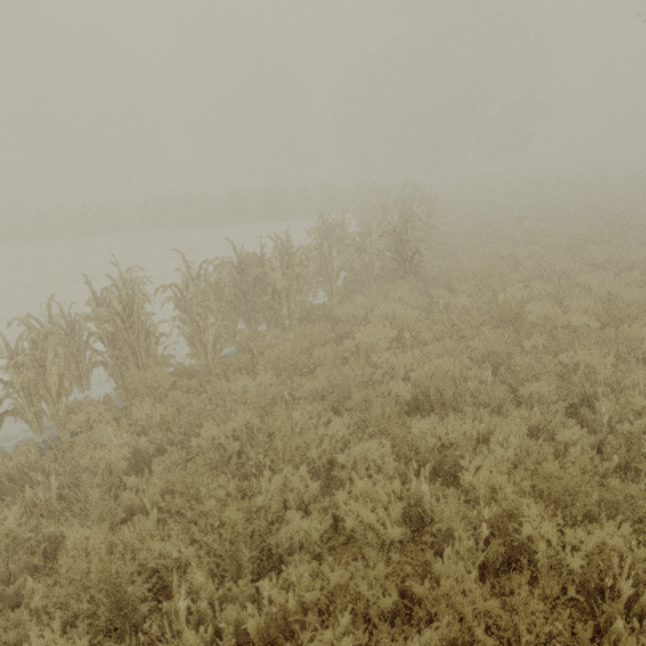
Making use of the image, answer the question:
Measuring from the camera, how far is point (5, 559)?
464cm

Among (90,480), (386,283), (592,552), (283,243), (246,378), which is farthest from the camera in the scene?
(386,283)

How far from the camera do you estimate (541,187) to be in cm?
2960

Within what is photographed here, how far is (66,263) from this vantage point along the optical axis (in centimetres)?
2271

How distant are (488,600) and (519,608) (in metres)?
0.20

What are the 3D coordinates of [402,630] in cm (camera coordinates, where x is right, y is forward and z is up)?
(60, 379, -223)

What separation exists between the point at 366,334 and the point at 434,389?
2.02 meters

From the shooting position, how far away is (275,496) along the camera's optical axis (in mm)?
4780

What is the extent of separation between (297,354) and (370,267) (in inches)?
170

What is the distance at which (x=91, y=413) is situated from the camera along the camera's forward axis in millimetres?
6673

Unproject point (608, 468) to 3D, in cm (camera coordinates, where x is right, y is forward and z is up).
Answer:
(285, 495, -143)

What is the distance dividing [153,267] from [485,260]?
44.6ft

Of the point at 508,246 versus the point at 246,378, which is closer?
the point at 246,378

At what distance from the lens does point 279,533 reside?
4350mm

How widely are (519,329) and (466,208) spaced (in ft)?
54.1

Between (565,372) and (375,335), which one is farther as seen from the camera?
(375,335)

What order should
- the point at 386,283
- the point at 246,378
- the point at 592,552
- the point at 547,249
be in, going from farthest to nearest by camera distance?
the point at 547,249
the point at 386,283
the point at 246,378
the point at 592,552

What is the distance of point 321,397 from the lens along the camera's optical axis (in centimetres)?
732

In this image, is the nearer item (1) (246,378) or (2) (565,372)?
(2) (565,372)
